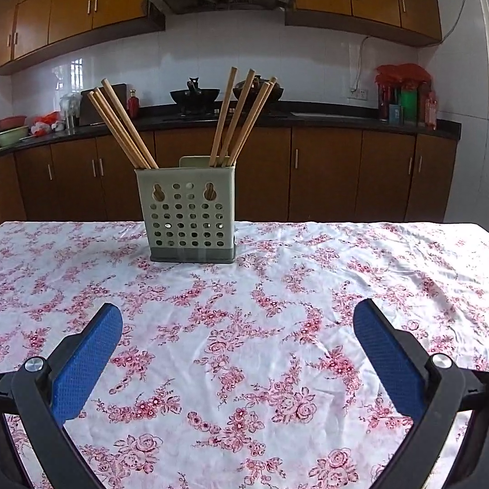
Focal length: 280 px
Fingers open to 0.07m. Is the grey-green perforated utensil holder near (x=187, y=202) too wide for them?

Yes.

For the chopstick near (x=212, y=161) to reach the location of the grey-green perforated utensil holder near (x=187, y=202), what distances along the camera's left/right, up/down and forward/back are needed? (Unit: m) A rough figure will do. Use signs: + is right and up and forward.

[-0.03, -0.05, +0.02]

